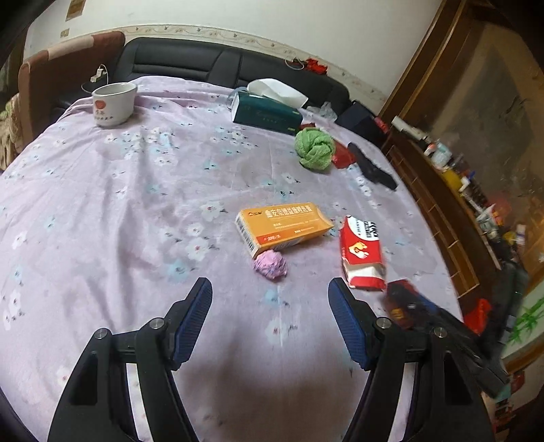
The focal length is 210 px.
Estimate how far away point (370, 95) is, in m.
1.36
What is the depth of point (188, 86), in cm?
41.8
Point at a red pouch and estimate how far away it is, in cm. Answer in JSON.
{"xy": [359, 240], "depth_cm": 24.4}
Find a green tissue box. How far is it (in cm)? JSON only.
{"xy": [255, 111], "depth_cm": 37.3}
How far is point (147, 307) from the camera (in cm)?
13.6
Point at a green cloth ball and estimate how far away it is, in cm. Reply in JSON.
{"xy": [314, 146], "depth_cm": 34.0}
